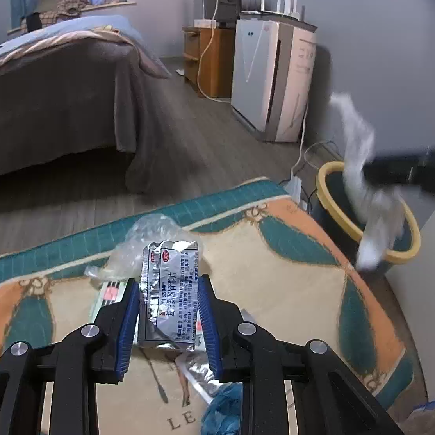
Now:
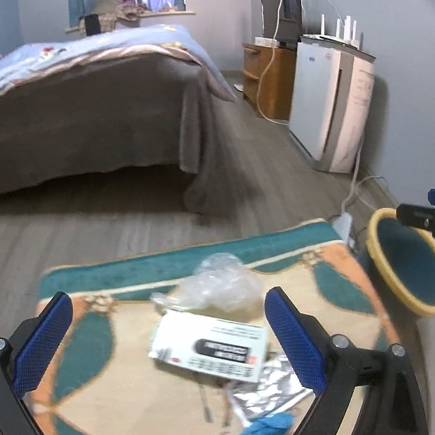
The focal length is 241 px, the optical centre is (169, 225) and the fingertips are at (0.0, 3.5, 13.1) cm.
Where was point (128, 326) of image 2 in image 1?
[66, 305]
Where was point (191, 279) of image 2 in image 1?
[122, 246]
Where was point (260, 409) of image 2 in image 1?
[219, 382]
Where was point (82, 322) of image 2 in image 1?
[20, 308]
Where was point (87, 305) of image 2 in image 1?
[23, 290]
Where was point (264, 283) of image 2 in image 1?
[205, 244]
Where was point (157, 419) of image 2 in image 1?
[109, 404]
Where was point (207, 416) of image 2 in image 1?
[163, 395]
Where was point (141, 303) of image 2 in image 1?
[76, 279]
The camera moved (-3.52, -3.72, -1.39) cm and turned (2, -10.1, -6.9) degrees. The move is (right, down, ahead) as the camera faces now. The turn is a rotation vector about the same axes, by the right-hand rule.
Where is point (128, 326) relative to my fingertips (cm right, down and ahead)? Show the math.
Match in image 1: (66, 305)
Lens distortion: significant, but it mostly cancels in the depth
Corrected for the turn = (66, 305) rotated by (-2, 10.1, 6.9) degrees = (104, 299)
Shift in y = 299 - 326 = -27 px
Pixels from centre = 299 - 225 = 74 px
Depth = (focal length · move down - pixels from centre · move ahead) / shift = (241 · (-3.72) - 74 · (-1.39)) / (-27) = (-896.52 - (-102.86)) / (-27) = -793.66 / (-27) = 29.4 cm
Right of the camera ≈ -5.4 cm
Down from the camera ≈ 13.2 cm
Offset = (right, down, depth) - fingertips = (-5.4, 13.2, 29.4) - (0.0, 3.5, 13.1) = (-5.4, 9.7, 16.3) cm
Would closing now pinch that exact spot? no
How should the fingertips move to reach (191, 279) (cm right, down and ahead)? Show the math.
Match in image 1: (122, 246)
Lens distortion: small
Corrected for the turn = (122, 246) rotated by (-2, 10.1, 6.9) degrees = (162, 251)
Shift in x = 162 - 191 = -29 px
Pixels from centre = 162 - 169 = -7 px
Depth = (focal length · move right - pixels from centre · move ahead) / shift = (241 · (-3.52) - (-7) · (-1.39)) / (-29) = (-848.32 - 9.73) / (-29) = -858.05 / (-29) = 29.6 cm
Right of the camera ≈ 2.7 cm
Down from the camera ≈ 6.8 cm
Offset = (right, down, depth) - fingertips = (2.7, 6.8, 29.6) - (0.0, 3.5, 13.1) = (2.7, 3.3, 16.5) cm
Would closing now pinch that exact spot? no
